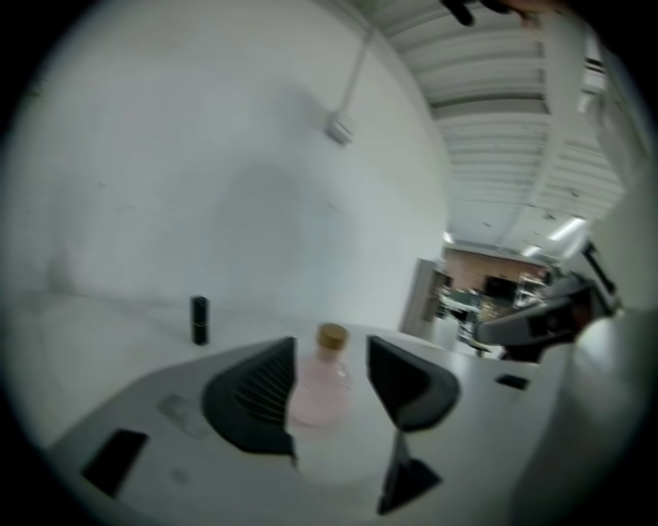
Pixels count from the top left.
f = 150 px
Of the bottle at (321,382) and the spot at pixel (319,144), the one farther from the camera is the spot at pixel (319,144).
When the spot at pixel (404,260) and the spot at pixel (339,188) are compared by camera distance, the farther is the spot at pixel (404,260).
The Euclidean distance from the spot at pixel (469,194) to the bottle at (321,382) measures 3.612 m.
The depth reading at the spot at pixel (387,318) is 0.908 m.
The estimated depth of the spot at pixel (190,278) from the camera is 0.255 m.
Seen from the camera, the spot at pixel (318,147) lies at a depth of 0.385 m.
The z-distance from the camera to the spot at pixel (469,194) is 2.222 m.
